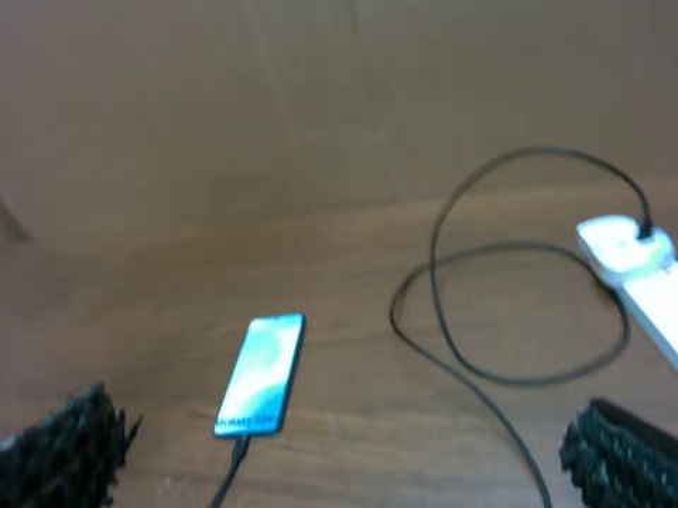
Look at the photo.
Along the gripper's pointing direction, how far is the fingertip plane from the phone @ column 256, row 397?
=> about 30.7 cm
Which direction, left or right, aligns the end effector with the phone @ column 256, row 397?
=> left
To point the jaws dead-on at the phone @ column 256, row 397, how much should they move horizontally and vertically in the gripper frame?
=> 11.0 cm left; 27.3 cm down
